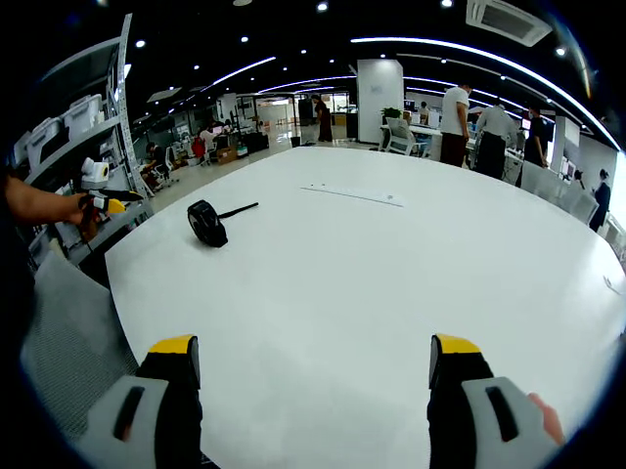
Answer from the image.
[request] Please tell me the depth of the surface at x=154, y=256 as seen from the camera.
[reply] roughly 14.9 in
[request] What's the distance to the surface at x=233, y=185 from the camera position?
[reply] roughly 27.2 in
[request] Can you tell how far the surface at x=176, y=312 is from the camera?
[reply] roughly 10.1 in
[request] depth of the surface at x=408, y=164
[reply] roughly 31.0 in
